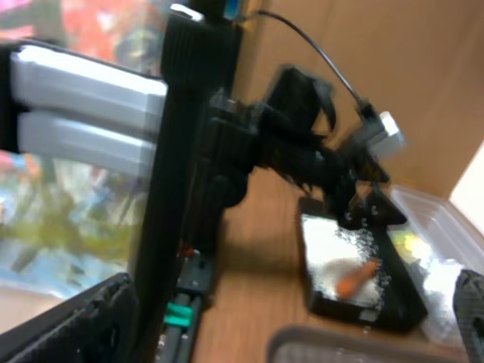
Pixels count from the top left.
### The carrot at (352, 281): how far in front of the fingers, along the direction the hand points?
31.1cm in the pointing direction.

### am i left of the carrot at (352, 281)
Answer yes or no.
Yes.

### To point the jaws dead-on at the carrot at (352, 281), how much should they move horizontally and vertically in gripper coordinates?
Move the gripper 9.6cm right and 27.1cm down.

